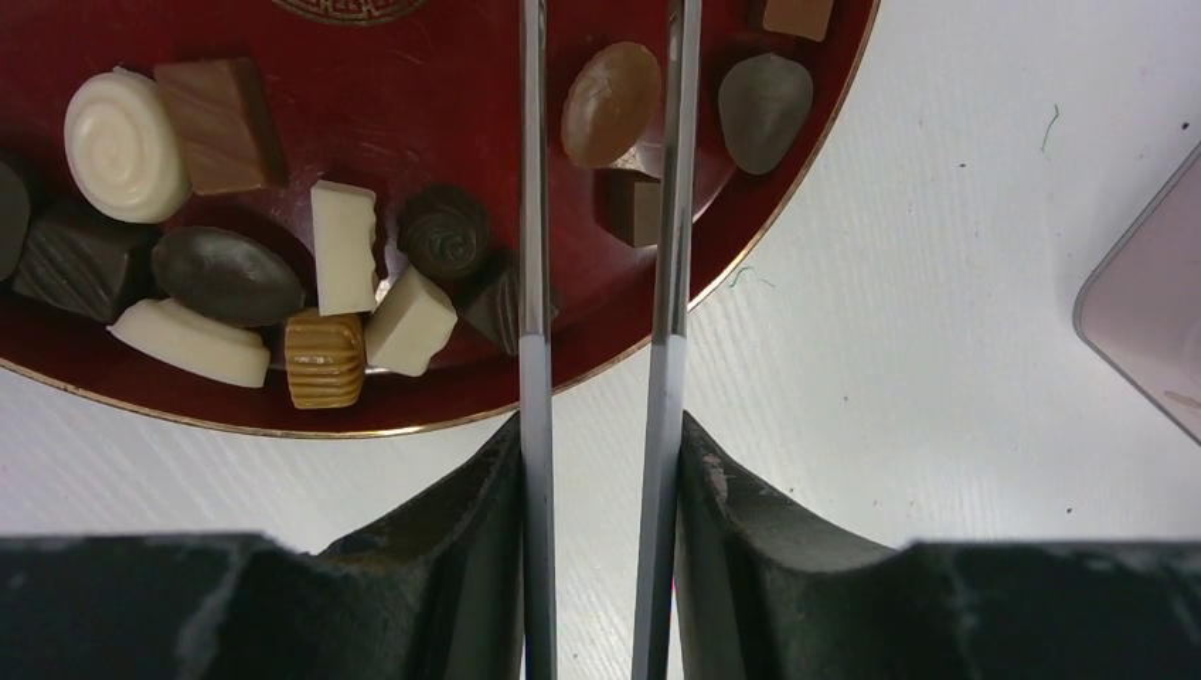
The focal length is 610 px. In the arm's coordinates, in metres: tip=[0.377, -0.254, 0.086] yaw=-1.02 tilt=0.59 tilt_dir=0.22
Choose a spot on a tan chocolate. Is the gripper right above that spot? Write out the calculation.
Tan chocolate: pixel (323, 339)
Where the gripper would land: (566, 343)
Gap right in the picture ≈ -0.071 m
Gap up in the picture ≈ 0.011 m
Picture right, in the arm's axes = (cos(yaw), sin(yaw)) = (cos(-1.02), sin(-1.02)) = (0.523, -0.852)
Picture up, in the arm's axes = (-sin(yaw), cos(yaw)) = (0.852, 0.523)
Move = gap right × picture right + gap up × picture up = -0.071 × (0.523, -0.852) + 0.011 × (0.852, 0.523) = (-0.028, 0.066) m
New position = tip + move = (0.377, -0.254) + (-0.028, 0.066) = (0.349, -0.188) m
Distance to move = √((-0.028)² + 0.066²) = 0.072 m
Lined up (within 0.02 m)? 0.072 ≥ 0.02, so no
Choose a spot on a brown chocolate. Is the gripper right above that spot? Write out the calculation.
Brown chocolate: pixel (210, 91)
Where the gripper would land: (566, 343)
Gap right in the picture ≈ -0.090 m
Gap up in the picture ≈ 0.077 m
Picture right, in the arm's axes = (cos(yaw), sin(yaw)) = (cos(-1.02), sin(-1.02)) = (0.523, -0.852)
Picture up, in the arm's axes = (-sin(yaw), cos(yaw)) = (0.852, 0.523)
Move = gap right × picture right + gap up × picture up = -0.090 × (0.523, -0.852) + 0.077 × (0.852, 0.523) = (0.019, 0.117) m
New position = tip + move = (0.377, -0.254) + (0.019, 0.117) = (0.396, -0.137) m
Distance to move = √(0.019² + 0.117²) = 0.119 m
Lined up (within 0.02 m)? 0.119 ≥ 0.02, so no
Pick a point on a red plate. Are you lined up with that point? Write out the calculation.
Red plate: pixel (390, 78)
Where the gripper would land: (566, 343)
Gap right in the picture ≈ -0.048 m
Gap up in the picture ≈ 0.081 m
Picture right, in the arm's axes = (cos(yaw), sin(yaw)) = (cos(-1.02), sin(-1.02)) = (0.523, -0.852)
Picture up, in the arm's axes = (-sin(yaw), cos(yaw)) = (0.852, 0.523)
Move = gap right × picture right + gap up × picture up = -0.048 × (0.523, -0.852) + 0.081 × (0.852, 0.523) = (0.044, 0.083) m
New position = tip + move = (0.377, -0.254) + (0.044, 0.083) = (0.421, -0.171) m
Distance to move = √(0.044² + 0.083²) = 0.094 m
Lined up (within 0.02 m)? 0.094 ≥ 0.02, so no
